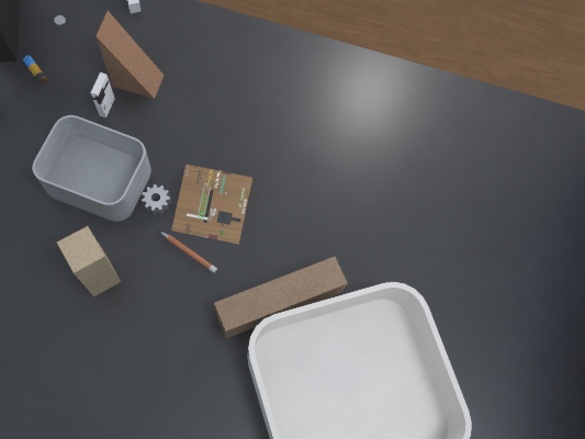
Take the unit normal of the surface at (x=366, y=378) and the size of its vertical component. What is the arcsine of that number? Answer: 90 degrees
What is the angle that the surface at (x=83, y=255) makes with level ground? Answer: 0 degrees
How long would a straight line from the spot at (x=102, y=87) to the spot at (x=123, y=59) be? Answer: 2 inches
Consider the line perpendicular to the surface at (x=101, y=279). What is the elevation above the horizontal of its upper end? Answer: 0 degrees
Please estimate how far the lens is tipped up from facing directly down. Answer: 23 degrees
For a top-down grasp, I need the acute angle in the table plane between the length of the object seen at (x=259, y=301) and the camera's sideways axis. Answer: 23 degrees
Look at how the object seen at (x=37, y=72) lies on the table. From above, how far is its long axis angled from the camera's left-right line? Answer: 53 degrees
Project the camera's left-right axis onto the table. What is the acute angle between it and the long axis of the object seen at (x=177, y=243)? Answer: 35 degrees
